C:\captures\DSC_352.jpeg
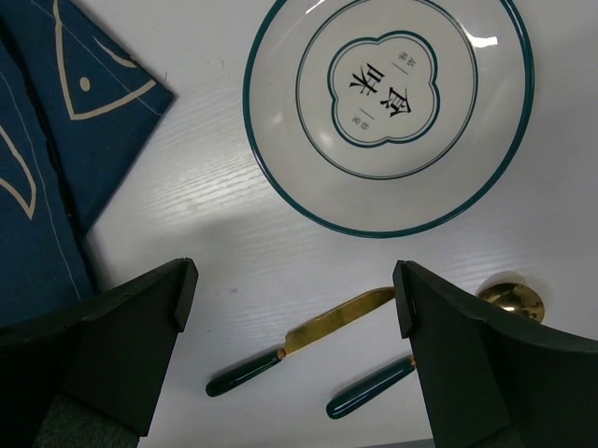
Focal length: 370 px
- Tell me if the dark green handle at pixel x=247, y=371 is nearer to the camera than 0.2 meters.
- Nope
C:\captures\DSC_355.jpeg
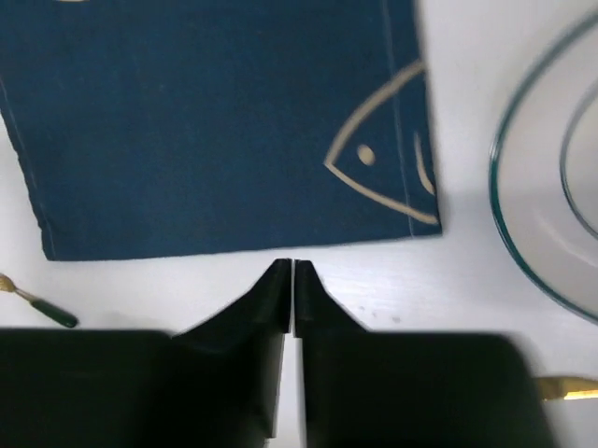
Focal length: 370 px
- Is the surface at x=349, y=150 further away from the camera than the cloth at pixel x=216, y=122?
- Nope
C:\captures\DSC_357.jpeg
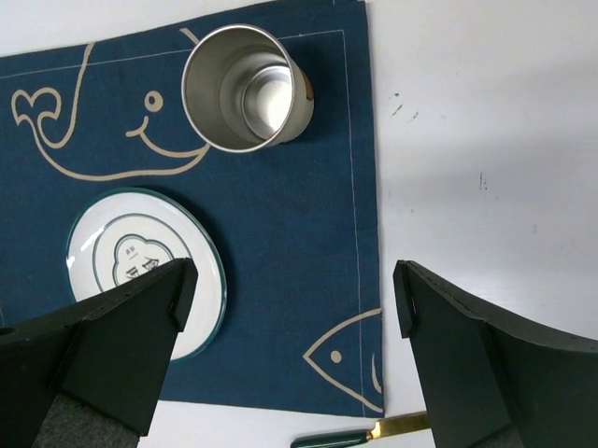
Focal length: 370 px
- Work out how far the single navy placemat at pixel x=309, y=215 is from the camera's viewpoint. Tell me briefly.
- Looks like 0.318 meters.
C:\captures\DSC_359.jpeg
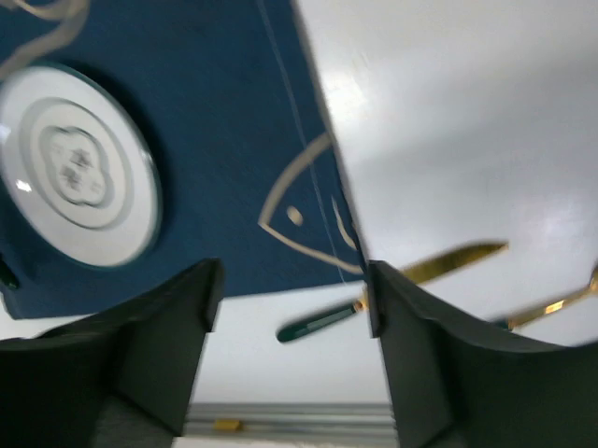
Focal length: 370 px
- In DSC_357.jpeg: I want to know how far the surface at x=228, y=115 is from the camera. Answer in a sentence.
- I'd say 0.283 meters.
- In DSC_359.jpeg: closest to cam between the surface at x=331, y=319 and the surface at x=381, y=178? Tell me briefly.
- the surface at x=381, y=178
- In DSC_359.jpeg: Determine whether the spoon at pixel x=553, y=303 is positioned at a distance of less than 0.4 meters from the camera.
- Yep
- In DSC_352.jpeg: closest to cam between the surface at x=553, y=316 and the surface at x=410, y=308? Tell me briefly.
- The surface at x=410, y=308.
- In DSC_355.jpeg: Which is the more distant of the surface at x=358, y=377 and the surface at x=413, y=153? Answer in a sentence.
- That would be the surface at x=413, y=153.
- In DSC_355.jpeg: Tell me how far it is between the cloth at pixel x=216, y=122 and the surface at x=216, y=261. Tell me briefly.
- Roughly 0.122 meters.
